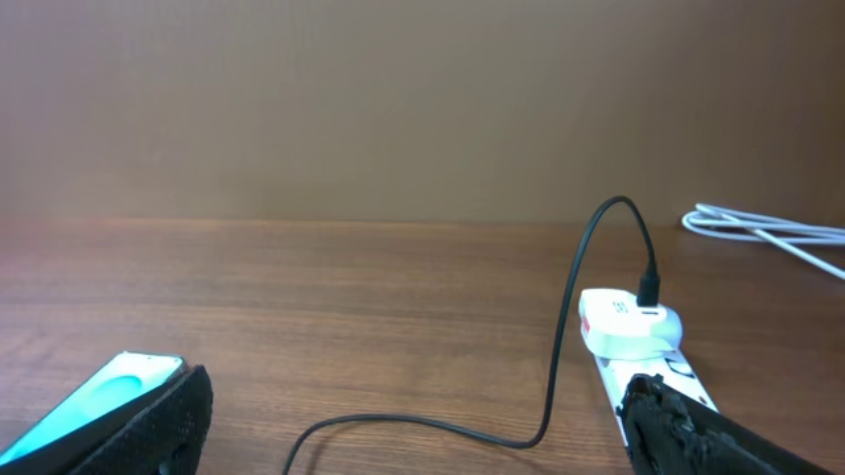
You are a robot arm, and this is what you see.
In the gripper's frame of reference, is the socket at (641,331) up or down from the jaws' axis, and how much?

0.127 m down

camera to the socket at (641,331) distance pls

about 0.320 m

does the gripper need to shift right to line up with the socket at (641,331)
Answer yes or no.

yes

